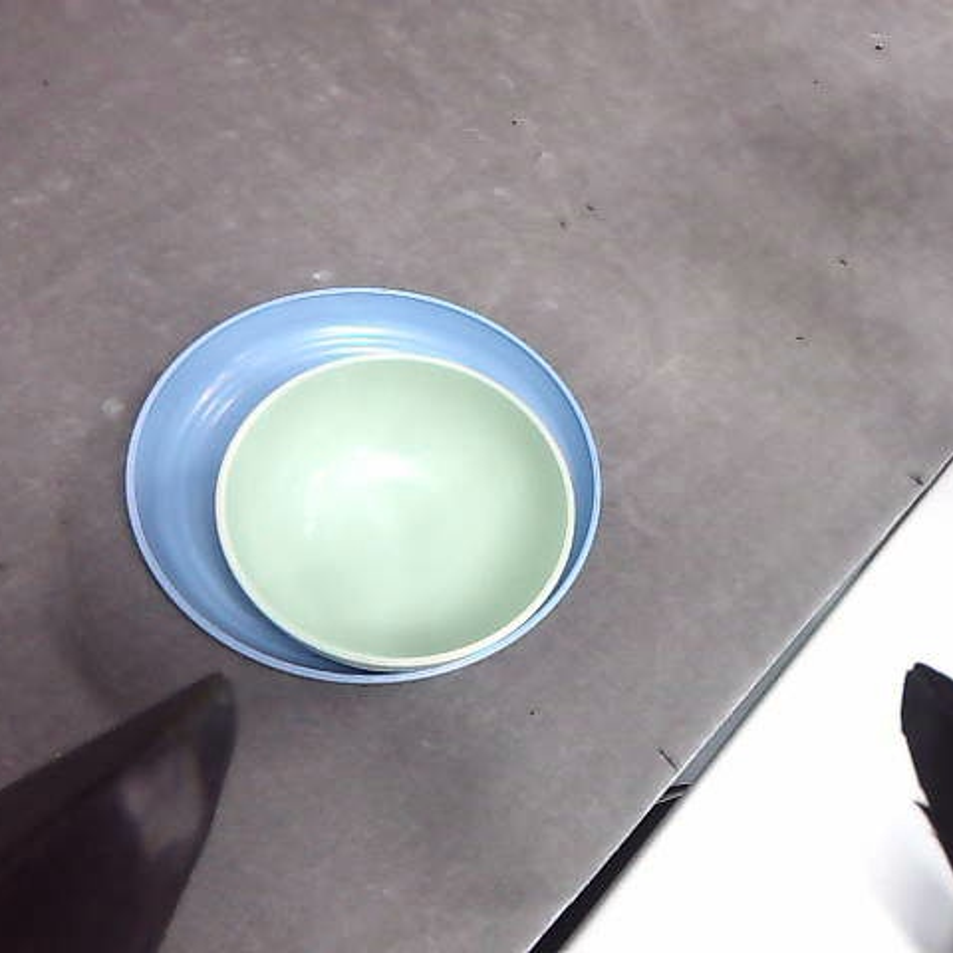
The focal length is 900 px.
How distant is the green bowl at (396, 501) from the gripper fingertips (cm)? Number only.
30.0
From the tips of the fingers, how far forward along the approach axis is the blue plate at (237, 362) (cm)? Number only.
30.6
From the wrist camera, does the blue plate show up left or right of the gripper?
left
